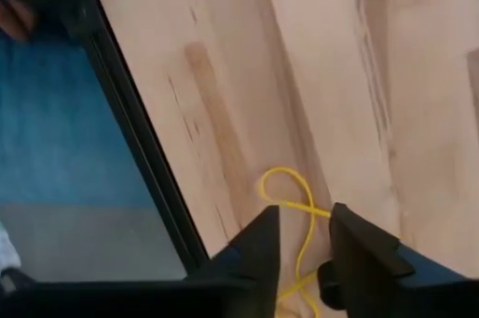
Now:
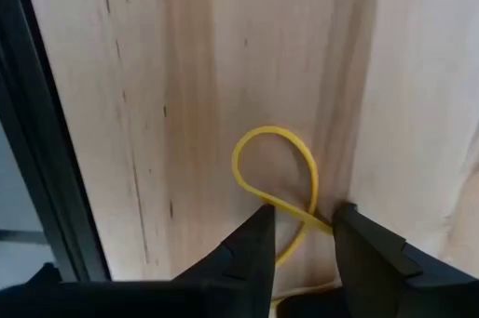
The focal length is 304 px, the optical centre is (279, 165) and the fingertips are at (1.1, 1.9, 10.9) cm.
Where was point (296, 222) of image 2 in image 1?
[306, 213]
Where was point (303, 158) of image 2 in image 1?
[297, 178]
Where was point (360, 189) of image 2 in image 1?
[332, 185]
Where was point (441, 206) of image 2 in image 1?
[383, 182]
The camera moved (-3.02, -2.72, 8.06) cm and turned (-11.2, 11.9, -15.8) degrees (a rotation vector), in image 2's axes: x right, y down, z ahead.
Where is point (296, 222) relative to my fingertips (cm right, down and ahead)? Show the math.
Same point in image 1: (306, 213)
Lens distortion: small
Corrected for the turn = (306, 213) rotated by (11.2, -11.9, 15.8) degrees = (237, 151)
Parallax in y = 151 − 222 = -71 px
Pixels from centre = 151 − 165 = -14 px
Depth = (focal length × move down − pixels from centre × move ahead) ÷ parallax = (304 × (-2.72) − (-14) × 8.06) ÷ (-71) = (-826.88 − (-112.84)) ÷ (-71) = -714.04 ÷ (-71) = 10.1 cm
Right of the camera = (x − centre x) × depth ÷ focal length = (296 − 279) × 10.1 ÷ 304 = 0.6 cm
Down from the camera = (y − centre y) × depth ÷ focal length = (222 − 165) × 10.1 ÷ 304 = 1.9 cm
Offset = (right, down, depth) − fingertips = (0.6, 1.9, 10.1) − (1.1, 1.9, 10.9) = (-0.5, 0.0, -0.8) cm
If I closed now, would that point be between the fingertips? yes
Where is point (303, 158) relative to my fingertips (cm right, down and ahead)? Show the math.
Same point in image 1: (297, 178)
Lens distortion: small
Corrected for the turn = (297, 178) rotated by (11.2, -11.9, 15.8) degrees = (238, 114)
Parallax in x = 238 − 303 = -65 px
Pixels from centre = 238 − 279 = -41 px
Depth = (focal length × move right − pixels from centre × move ahead) ÷ parallax = (304 × (-3.02) − (-41) × 8.06) ÷ (-65) = (-918.08 − (-330.46)) ÷ (-65) = -587.62 ÷ (-65) = 9.0 cm
Right of the camera = (x − centre x) × depth ÷ focal length = (303 − 279) × 9.0 ÷ 304 = 0.7 cm
Down from the camera = (y − centre y) × depth ÷ focal length = (158 − 165) × 9.0 ÷ 304 = -0.2 cm
Offset = (right, down, depth) − fingertips = (0.7, -0.2, 9.0) − (1.1, 1.9, 10.9) = (-0.4, -2.1, -1.9) cm
If I closed now, would that point be between the fingertips? no
